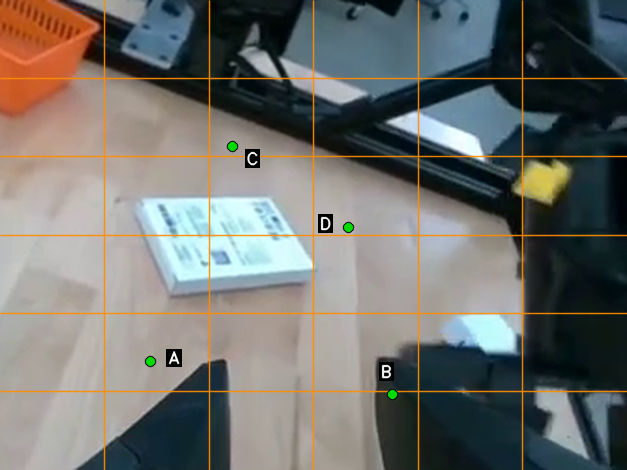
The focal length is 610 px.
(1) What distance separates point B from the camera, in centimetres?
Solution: 9.6 cm
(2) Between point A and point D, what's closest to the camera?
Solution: point A
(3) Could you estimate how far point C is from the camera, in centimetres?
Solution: 55.7 cm
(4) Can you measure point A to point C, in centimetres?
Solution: 26.2 cm
